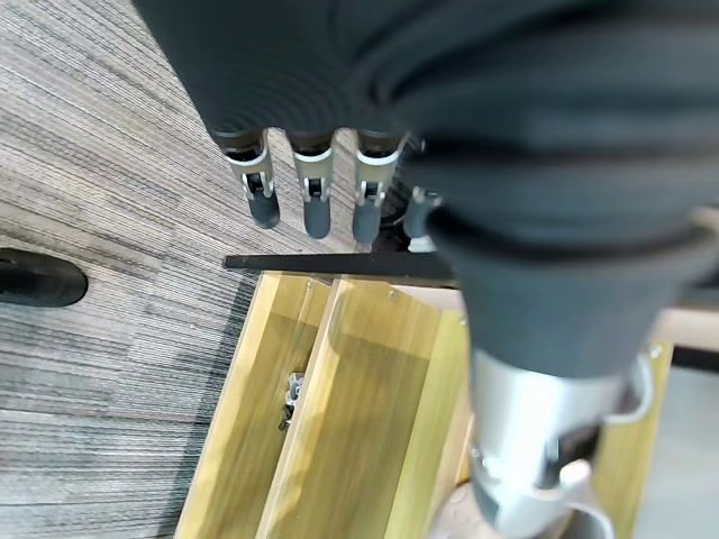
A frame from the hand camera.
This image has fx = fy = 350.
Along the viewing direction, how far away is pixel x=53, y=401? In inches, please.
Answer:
18.2 in
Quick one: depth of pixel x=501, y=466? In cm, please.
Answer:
10.7 cm
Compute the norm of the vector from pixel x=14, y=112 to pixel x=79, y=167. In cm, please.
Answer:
8.4 cm
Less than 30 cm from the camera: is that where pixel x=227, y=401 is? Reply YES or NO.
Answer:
NO
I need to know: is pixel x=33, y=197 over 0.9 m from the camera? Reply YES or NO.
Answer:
NO
